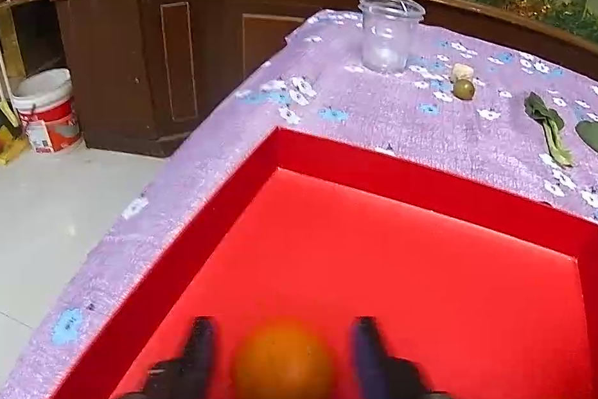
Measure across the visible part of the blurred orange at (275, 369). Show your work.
True span: about 4.0 cm
Edges: (230, 369), (334, 369)
Span in pixels = 334 - 230 = 104 px
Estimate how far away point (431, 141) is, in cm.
32.3
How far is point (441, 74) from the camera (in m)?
0.447
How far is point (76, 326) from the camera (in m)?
0.175
